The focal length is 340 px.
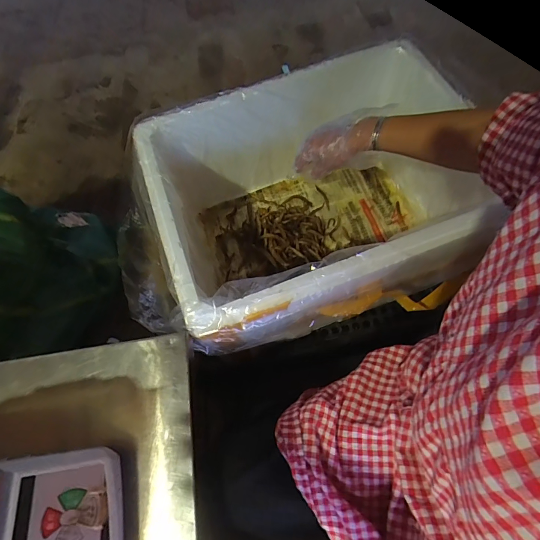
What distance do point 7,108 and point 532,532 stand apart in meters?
2.051

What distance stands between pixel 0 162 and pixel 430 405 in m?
1.710

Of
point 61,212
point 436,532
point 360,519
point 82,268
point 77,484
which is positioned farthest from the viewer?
point 61,212

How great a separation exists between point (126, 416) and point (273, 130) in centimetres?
60.6

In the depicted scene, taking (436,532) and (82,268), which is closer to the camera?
(436,532)

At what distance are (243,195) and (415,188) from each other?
431mm

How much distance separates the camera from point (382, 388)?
0.489 m

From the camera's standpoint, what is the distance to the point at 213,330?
487 millimetres

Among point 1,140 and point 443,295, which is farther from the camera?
point 1,140

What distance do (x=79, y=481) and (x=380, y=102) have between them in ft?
2.935

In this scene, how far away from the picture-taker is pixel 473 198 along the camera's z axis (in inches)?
25.51

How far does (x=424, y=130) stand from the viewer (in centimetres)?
44.1

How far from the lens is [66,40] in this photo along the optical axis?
1.489 metres

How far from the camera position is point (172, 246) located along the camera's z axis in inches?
21.31

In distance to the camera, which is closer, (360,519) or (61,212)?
(360,519)

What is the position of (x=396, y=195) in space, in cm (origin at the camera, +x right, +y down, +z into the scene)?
(32.8, -19.4, 88.1)

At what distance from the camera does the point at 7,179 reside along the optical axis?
1343mm

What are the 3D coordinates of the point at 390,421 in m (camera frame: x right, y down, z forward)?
(0.155, 0.195, 0.436)

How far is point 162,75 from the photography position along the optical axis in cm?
146.2

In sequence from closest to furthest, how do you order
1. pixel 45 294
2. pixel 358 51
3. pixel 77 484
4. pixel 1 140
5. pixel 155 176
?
pixel 77 484 < pixel 155 176 < pixel 358 51 < pixel 45 294 < pixel 1 140

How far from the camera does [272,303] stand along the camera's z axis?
19.49 inches

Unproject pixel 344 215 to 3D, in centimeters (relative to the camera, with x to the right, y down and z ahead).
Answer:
(19.3, -14.2, 87.3)

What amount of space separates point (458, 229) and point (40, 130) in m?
1.553
